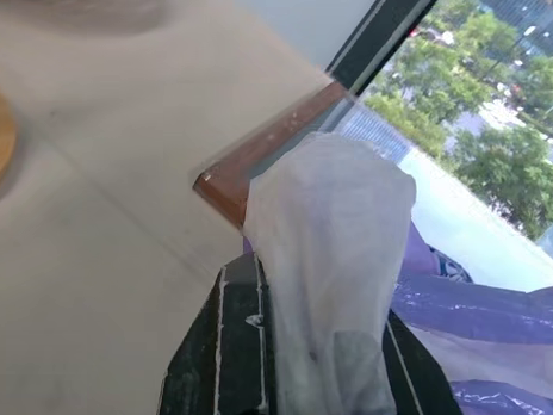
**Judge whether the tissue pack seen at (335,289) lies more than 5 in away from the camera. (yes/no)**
no

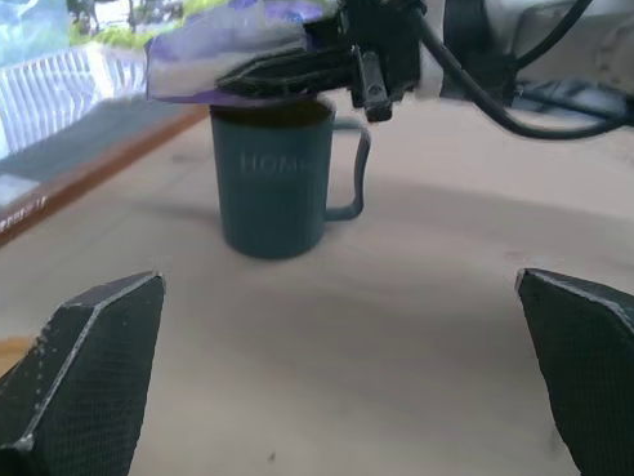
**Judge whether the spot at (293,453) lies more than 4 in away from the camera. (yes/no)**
yes

